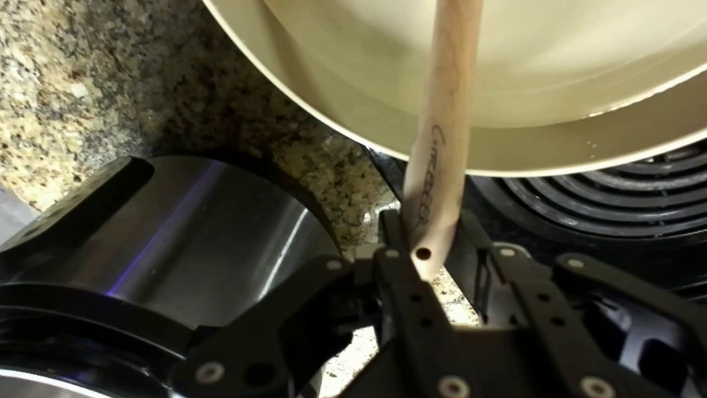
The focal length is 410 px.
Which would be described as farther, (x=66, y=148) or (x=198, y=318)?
(x=66, y=148)

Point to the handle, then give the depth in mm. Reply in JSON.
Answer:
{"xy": [439, 161], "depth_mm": 149}

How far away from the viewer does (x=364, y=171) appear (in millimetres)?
347

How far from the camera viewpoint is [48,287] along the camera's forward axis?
0.207 m

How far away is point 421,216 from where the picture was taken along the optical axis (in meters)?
0.150

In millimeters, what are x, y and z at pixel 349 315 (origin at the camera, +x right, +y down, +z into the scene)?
(-2, 35, 121)

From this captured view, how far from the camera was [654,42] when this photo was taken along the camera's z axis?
0.186m

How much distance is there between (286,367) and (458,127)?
0.104 m

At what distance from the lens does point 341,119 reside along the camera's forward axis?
19.2 centimetres

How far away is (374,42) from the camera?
209 mm

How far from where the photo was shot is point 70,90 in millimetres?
351

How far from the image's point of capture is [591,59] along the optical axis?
19.5cm

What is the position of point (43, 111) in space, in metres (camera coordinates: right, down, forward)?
(-0.284, -0.081, 0.369)

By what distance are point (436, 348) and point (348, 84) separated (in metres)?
0.159

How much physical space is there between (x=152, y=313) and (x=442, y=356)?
178 millimetres

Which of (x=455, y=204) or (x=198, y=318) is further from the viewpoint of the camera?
(x=198, y=318)

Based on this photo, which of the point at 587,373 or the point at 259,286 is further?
the point at 259,286

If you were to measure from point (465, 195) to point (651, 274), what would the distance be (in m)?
0.147
